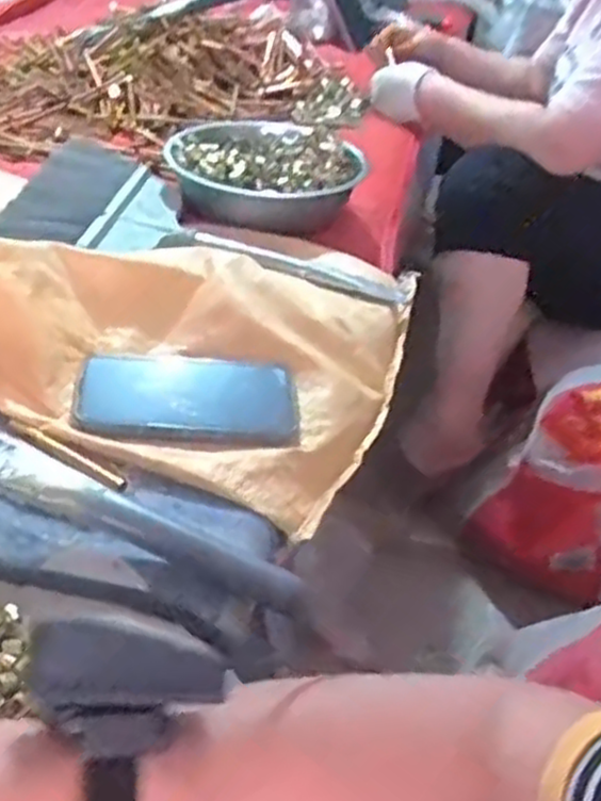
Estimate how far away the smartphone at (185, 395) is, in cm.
61.6
